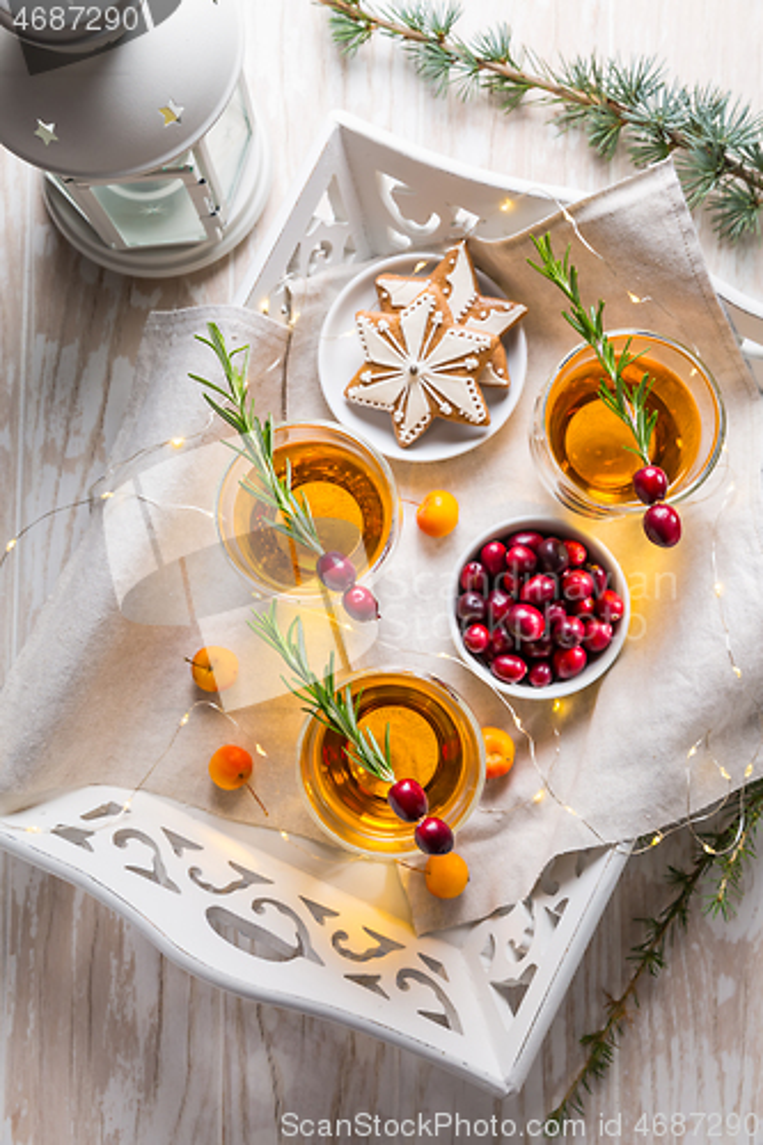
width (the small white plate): 9.8 cm
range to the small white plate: 59.5 cm
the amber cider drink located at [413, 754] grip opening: 8.5 cm
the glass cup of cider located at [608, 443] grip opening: 9.2 cm
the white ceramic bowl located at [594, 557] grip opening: 8.3 cm
